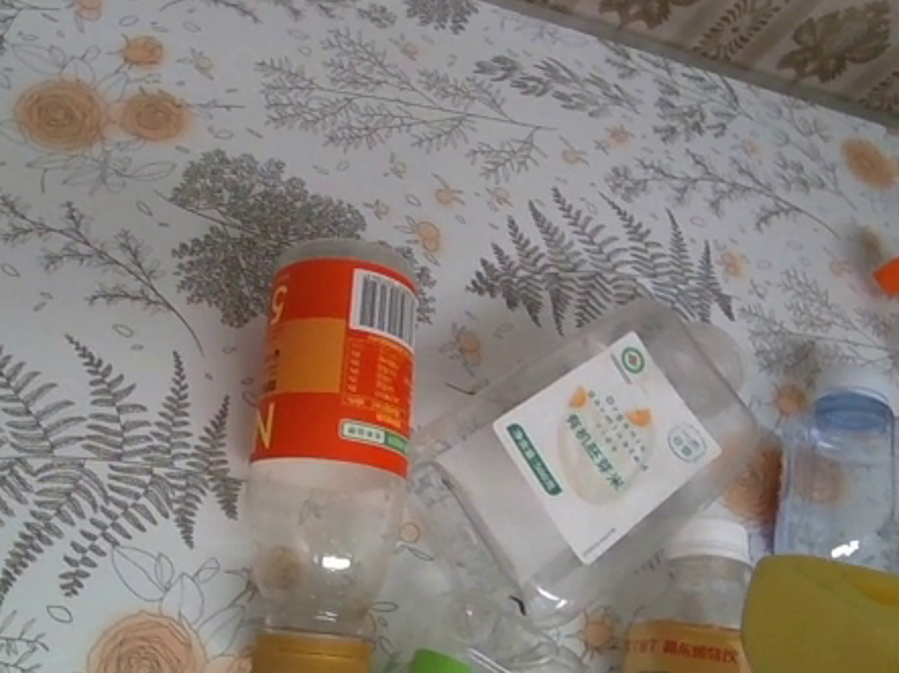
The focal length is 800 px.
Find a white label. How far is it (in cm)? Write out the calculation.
Position in the image: (605, 442)
Opposite edges: (559, 381), (654, 509)
Span in the image = sqrt((654 - 559)^2 + (509 - 381)^2) = 159 px
Physical span: about 5.9 cm
Distance = focal length * physical span / span in the image = 800 * 5.9 / 159 = 29.7 cm
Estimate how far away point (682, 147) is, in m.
0.472
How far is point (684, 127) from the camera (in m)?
0.479
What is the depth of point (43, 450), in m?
0.296
